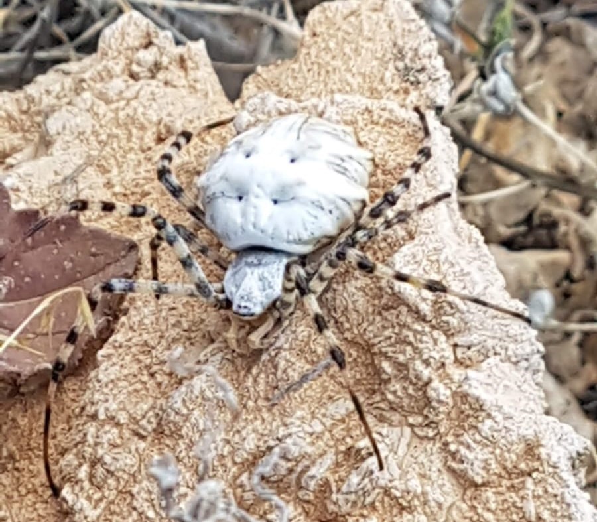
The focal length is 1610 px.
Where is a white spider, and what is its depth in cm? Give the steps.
Location: (272, 231)
Edges: (60, 347), (428, 155)
Size in pixels = sqrt((428 - 60)**2 + (347 - 155)**2) = 415 px
Physical size ~ 3.6 cm
Distance from the camera = focal length * physical size / size in pixels = 1610 * 3.6 / 415 = 14.0 cm
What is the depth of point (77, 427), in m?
0.14
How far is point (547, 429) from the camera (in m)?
0.12
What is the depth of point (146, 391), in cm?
13.6
